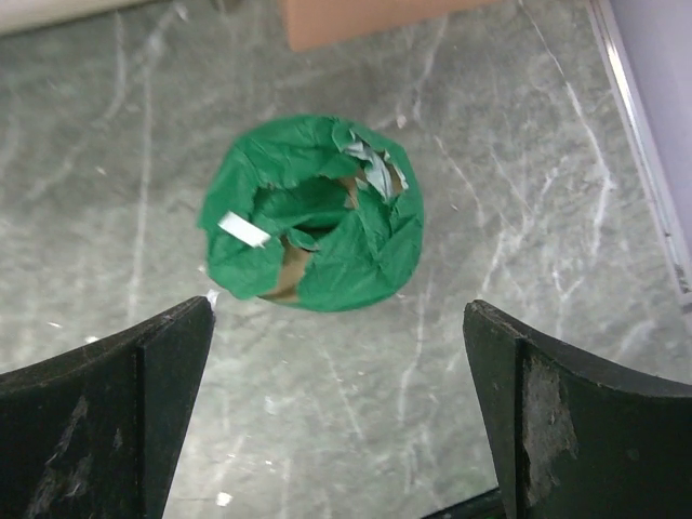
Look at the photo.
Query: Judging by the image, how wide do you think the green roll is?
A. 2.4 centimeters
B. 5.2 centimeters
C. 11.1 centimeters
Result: C
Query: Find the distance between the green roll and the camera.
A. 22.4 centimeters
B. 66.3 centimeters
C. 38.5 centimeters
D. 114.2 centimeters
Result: A
